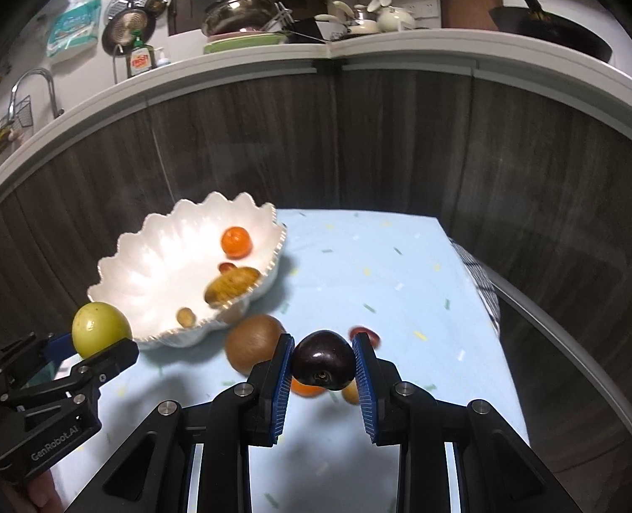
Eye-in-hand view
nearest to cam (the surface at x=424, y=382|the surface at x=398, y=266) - the surface at x=424, y=382
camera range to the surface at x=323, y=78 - 21.3 in
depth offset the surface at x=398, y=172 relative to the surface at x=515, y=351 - 5.9 in
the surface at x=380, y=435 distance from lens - 2.3 in
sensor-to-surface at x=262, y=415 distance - 2.6 in
